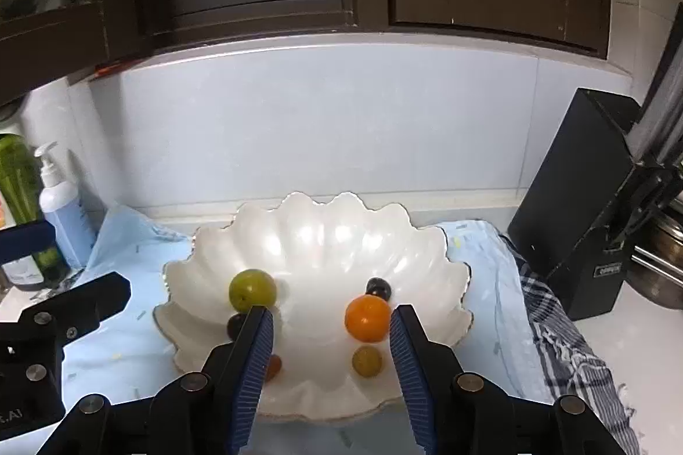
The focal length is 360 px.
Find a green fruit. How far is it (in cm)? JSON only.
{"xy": [253, 285], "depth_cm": 32.9}
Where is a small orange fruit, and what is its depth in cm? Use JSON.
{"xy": [369, 311], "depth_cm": 30.8}
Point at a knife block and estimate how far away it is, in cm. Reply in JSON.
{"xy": [569, 215], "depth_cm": 30.3}
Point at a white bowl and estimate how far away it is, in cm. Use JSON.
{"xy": [321, 252], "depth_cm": 41.6}
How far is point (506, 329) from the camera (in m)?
0.318
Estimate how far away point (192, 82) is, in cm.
36.1
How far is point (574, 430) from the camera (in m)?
0.054
